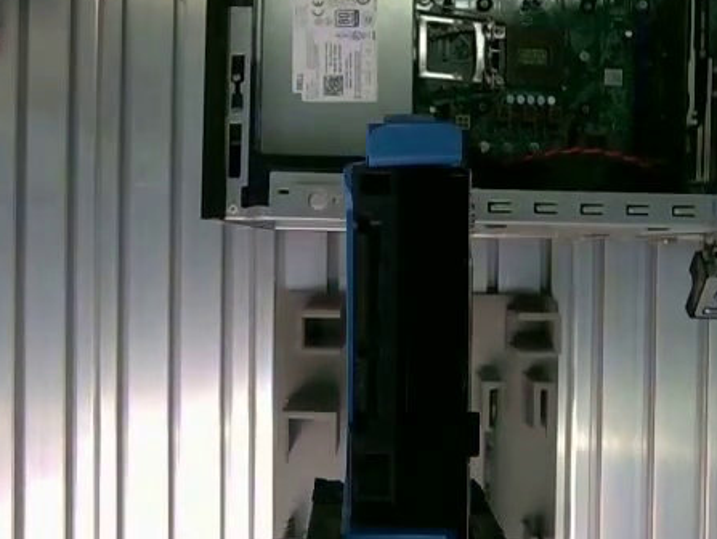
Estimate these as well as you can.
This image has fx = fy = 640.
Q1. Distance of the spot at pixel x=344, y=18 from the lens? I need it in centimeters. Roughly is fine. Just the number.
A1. 31

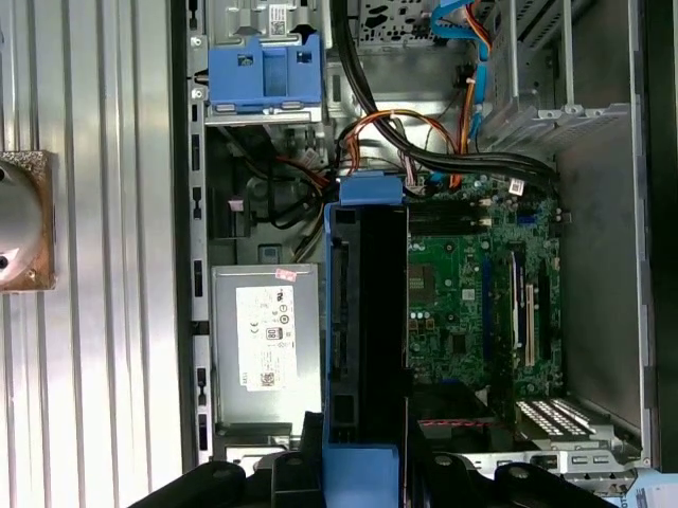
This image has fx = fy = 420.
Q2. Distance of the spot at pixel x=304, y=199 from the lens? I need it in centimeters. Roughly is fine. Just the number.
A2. 45

